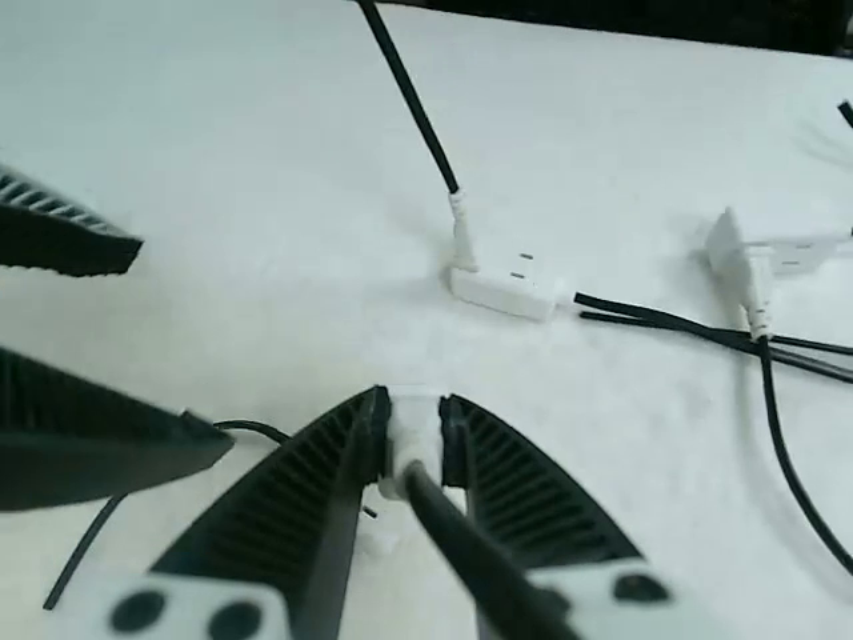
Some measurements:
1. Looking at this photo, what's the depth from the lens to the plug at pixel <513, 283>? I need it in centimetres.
Depth: 28.3 centimetres.
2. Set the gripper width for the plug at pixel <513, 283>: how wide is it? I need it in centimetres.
I'd put it at 2.8 centimetres.
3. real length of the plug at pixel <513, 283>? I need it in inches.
I make the plug at pixel <513, 283> about 2.1 inches.
